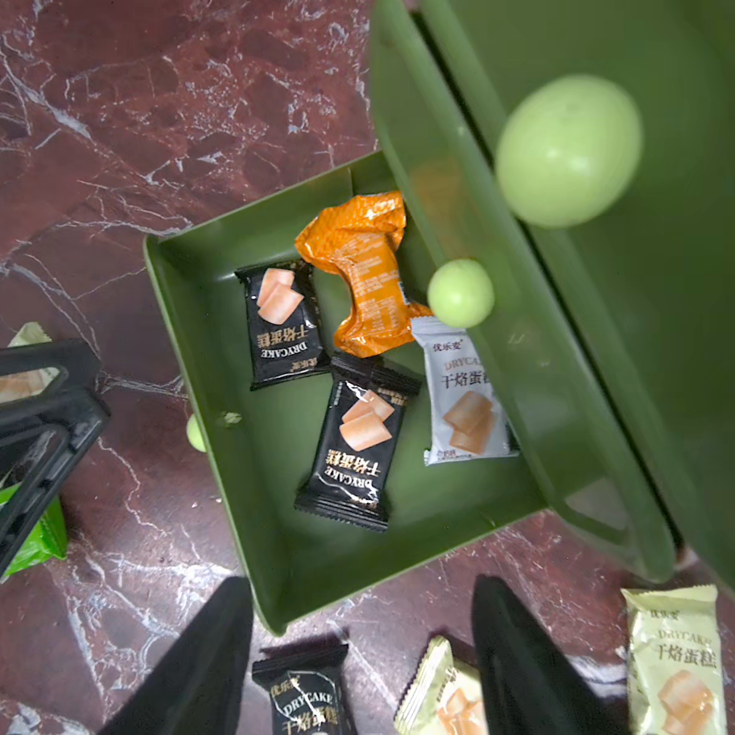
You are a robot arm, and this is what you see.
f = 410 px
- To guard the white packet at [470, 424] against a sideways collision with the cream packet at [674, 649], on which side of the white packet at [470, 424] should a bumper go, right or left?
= right
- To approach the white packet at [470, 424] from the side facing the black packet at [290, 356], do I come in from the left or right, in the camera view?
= left
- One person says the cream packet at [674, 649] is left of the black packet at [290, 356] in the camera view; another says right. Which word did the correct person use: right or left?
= right
